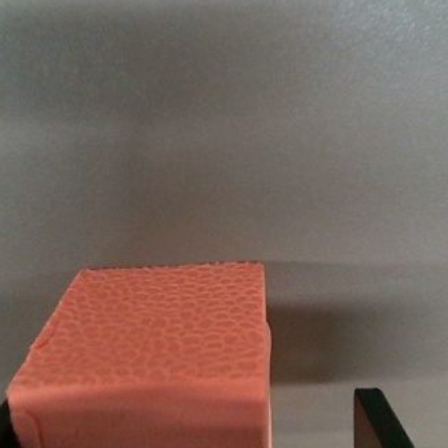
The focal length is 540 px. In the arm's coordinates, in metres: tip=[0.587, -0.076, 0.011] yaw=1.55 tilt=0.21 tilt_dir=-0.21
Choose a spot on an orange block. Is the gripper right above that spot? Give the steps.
Orange block: at (139, 392)
Going straight down, the gripper lands at: (198, 401)
Gap right in the picture ≈ -0.008 m
Gap up in the picture ≈ 0.034 m
Picture right, in the arm's axes = (cos(yaw), sin(yaw)) = (cos(1.55), sin(1.55)) = (0.021, 1.000)
Picture up, in the arm's axes = (-sin(yaw), cos(yaw)) = (-1.000, 0.021)
Move = gap right × picture right + gap up × picture up = -0.008 × (0.021, 1.000) + 0.034 × (-1.000, 0.021) = (-0.034, -0.007) m
Goal = tip + move = (0.587, -0.076) + (-0.034, -0.007) = (0.553, -0.083) m
Distance to move = √((-0.034)² + (-0.007)²) = 0.035 m
Lined up (within 0.02 m)? 0.035 ≥ 0.02, so no
